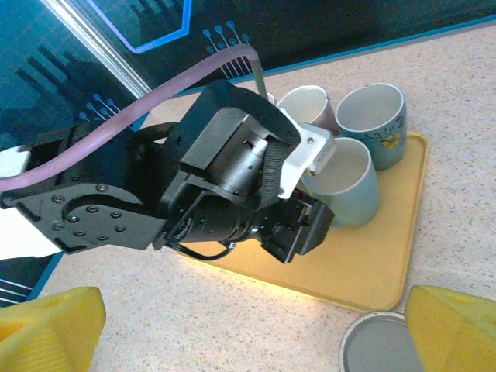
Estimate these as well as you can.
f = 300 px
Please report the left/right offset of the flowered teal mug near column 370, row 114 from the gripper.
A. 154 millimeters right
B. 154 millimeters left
A.
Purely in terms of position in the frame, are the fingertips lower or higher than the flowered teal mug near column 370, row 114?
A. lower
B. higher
A.
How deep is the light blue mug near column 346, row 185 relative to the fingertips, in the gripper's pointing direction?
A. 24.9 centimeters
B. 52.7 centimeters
A.
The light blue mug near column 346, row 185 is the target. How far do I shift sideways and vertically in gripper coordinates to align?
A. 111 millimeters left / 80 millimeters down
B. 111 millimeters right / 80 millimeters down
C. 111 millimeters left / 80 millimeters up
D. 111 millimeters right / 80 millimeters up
B.
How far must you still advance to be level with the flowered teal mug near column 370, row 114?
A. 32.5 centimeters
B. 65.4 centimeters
A.
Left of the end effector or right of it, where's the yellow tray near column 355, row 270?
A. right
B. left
A.
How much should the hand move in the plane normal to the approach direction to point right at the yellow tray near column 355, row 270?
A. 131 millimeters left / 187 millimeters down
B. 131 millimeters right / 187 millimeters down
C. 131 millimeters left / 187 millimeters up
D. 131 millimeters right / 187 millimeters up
B.
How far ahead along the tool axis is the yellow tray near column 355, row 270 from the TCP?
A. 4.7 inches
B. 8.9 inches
B.
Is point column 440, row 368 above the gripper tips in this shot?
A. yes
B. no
B.
